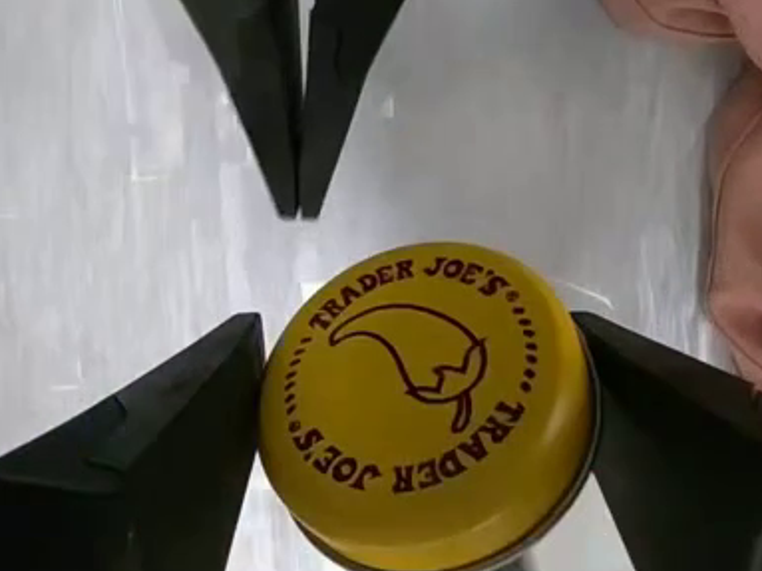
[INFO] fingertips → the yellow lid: 2.6 centimeters
